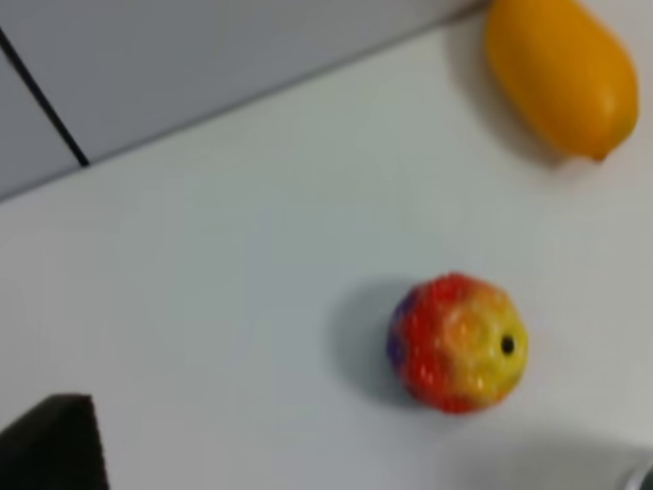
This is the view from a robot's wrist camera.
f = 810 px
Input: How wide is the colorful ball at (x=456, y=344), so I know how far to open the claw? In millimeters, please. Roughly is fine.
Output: about 65 millimetres
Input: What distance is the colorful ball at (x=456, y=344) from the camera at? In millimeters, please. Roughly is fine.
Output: about 369 millimetres
